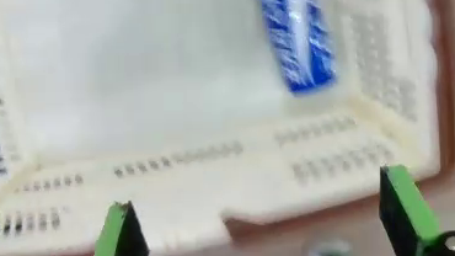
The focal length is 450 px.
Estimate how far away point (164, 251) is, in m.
0.26
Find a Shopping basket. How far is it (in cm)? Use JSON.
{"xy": [439, 4], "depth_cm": 24.2}
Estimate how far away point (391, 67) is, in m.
0.32
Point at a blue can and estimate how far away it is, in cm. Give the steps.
Position in the image: (294, 25)
Opposite edges: (267, 31), (322, 14)
Size in the image = √((322 − 267)² + (31 − 14)²) = 58 px
Real size ≈ 5.7 cm
Depth = focal length × real size / size in the image = 450 × 5.7 / 58 = 44.2 cm
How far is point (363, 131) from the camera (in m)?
0.38
